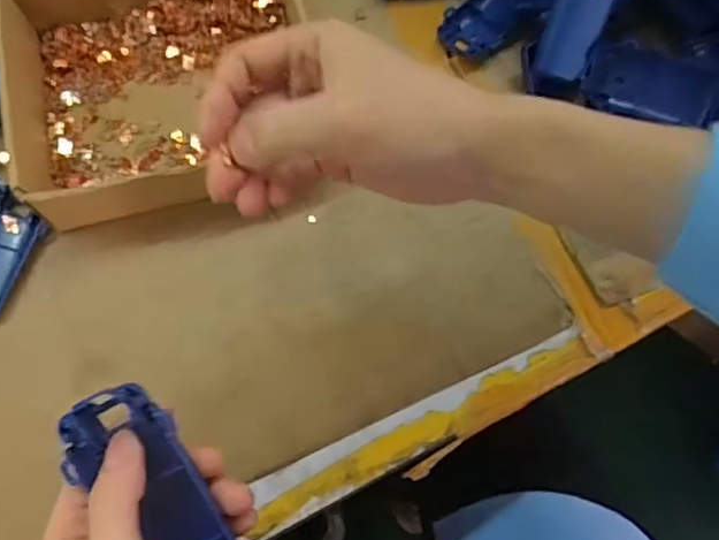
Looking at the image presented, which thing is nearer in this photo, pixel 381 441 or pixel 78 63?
pixel 381 441

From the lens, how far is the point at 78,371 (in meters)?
0.47

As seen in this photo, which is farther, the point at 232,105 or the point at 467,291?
the point at 467,291

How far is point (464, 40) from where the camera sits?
0.52 meters

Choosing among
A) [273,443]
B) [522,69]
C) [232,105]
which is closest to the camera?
[232,105]

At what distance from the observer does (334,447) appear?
1.510ft

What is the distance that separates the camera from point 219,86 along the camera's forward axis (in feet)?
0.93

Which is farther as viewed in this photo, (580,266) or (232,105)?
(580,266)

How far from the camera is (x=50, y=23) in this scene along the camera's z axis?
51.7cm

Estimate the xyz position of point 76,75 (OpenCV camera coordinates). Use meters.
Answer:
(-0.221, -0.152, 0.519)

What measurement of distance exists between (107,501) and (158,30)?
1.256ft

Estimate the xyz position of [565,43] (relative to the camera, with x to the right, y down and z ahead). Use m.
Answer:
(0.149, -0.164, 0.492)

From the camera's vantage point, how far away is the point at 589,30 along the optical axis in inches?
19.18

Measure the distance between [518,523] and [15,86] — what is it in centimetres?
50.0

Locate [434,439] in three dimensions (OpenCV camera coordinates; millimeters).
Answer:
(50, 114, 458)

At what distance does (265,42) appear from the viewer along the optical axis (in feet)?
0.94

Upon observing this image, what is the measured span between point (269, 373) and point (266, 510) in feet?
0.29

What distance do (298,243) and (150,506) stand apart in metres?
0.23

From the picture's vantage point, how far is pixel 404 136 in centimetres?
25.8

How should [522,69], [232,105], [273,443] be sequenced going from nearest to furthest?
[232,105], [273,443], [522,69]

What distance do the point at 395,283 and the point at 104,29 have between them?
30.4cm

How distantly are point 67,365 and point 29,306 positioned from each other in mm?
53

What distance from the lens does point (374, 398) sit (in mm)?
472
